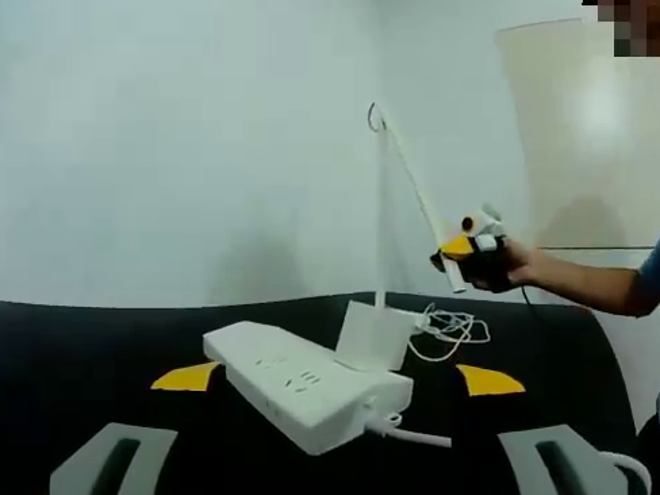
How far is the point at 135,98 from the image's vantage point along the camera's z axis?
427 mm

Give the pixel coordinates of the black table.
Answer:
(22, 364)

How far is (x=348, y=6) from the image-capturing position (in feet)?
2.814

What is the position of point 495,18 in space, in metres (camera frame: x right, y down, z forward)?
(0.557, -0.773, 0.608)

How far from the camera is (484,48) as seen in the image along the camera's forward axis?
66.6cm

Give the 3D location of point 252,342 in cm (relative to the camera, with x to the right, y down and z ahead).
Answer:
(-7.8, 9.5, 26.8)

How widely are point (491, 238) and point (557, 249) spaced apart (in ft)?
1.347

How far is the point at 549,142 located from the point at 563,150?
0.046m

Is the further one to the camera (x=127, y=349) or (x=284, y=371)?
(x=127, y=349)

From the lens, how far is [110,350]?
0.263 m

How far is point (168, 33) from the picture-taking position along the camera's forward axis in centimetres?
44.2

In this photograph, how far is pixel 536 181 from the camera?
23.66 inches

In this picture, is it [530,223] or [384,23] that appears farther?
[384,23]

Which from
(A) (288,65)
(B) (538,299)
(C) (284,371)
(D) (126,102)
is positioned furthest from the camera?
(A) (288,65)

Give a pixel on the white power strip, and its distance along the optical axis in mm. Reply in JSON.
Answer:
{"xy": [303, 384], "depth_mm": 187}

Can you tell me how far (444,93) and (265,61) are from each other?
58.6 cm

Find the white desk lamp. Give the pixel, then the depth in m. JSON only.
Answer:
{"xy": [372, 334], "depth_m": 0.210}

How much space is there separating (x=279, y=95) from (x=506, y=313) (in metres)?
0.779

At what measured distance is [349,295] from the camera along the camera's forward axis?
33.78 inches

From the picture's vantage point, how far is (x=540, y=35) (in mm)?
505
